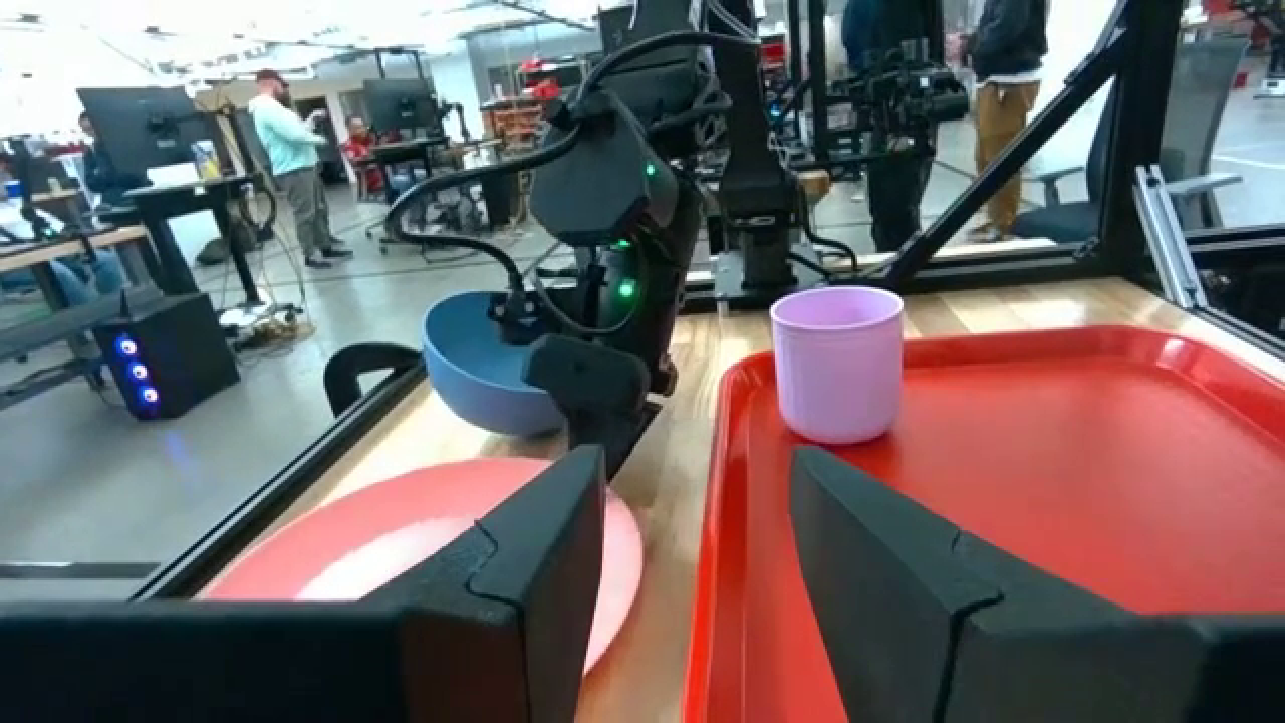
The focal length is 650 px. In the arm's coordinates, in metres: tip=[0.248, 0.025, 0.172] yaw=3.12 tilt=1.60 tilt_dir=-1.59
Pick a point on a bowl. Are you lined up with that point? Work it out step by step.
Bowl: at (502, 394)
Spot straight below the gripper: below the image
Offset right in the image ≈ -0.132 m
Offset up in the image ≈ 0.342 m
Image right, in the arm's axes = (cos(yaw), sin(yaw)) = (cos(3.12), sin(3.12)) = (-1.000, 0.022)
Image up, in the arm's axes = (-sin(yaw), cos(yaw)) = (-0.022, -1.000)
Move = offset right * image right + offset up * image up = -0.132 * (-1.000, 0.022) + 0.342 * (-0.022, -1.000) = (0.124, -0.345) m
Target = tip + move = (0.248, 0.025) + (0.124, -0.345) = (0.372, -0.320) m
Length of the move = sqrt(0.124^2 + (-0.345)^2) = 0.367 m
Lined up (within 0.02 m)? 0.367 >= 0.02, so no
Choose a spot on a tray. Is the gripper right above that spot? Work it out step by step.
Tray: at (1087, 440)
Spot straight below the gripper: below the image
Offset right in the image ≈ 0.248 m
Offset up in the image ≈ 0.279 m
Image right, in the arm's axes = (cos(yaw), sin(yaw)) = (cos(3.12), sin(3.12)) = (-1.000, 0.022)
Image up, in the arm's axes = (-sin(yaw), cos(yaw)) = (-0.022, -1.000)
Move = offset right * image right + offset up * image up = 0.248 * (-1.000, 0.022) + 0.279 * (-0.022, -1.000) = (-0.254, -0.274) m
Target = tip + move = (0.248, 0.025) + (-0.254, -0.274) = (-0.006, -0.249) m
Length of the move = sqrt((-0.254)^2 + (-0.274)^2) = 0.374 m
Lined up (within 0.02 m)? 0.374 >= 0.02, so no
